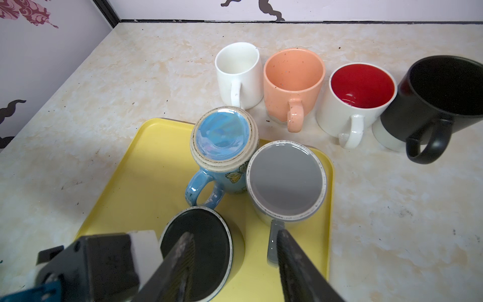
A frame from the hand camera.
Q1. Lateral shift needed to align the end effector with the peach speckled mug at (x=292, y=78)? Roughly is fine.
A1. The lateral offset of the peach speckled mug at (x=292, y=78) from the gripper fingertips is 11 centimeters to the right.

Q2. How far must you still advance to be level with the peach speckled mug at (x=292, y=78)? Roughly is fine.
A2. In the gripper's forward direction, the gap from the tips to the peach speckled mug at (x=292, y=78) measures 27 centimeters.

Q3. Need the vertical delta between the gripper's pointing axis and the peach speckled mug at (x=292, y=78) in tool coordinates. Roughly is fine.
A3. The TCP, moving up or down in the tool frame to center on the peach speckled mug at (x=292, y=78), needs to go 5 centimeters up.

